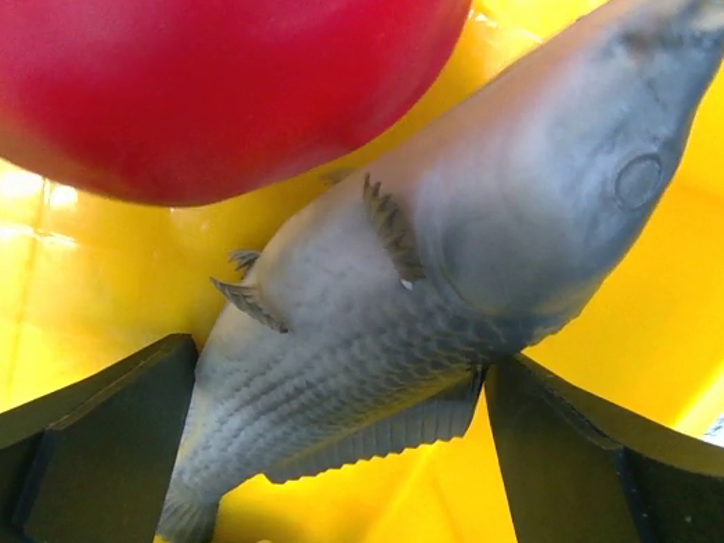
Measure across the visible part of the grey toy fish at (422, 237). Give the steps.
Actual size ≈ 4.4 cm
Opposite edges: (370, 162), (504, 355)
Size in the image = sqrt((504 - 370)^2 + (355 - 162)^2) = 235 px
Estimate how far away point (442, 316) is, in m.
0.095
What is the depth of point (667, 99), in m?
0.073
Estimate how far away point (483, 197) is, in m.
0.082
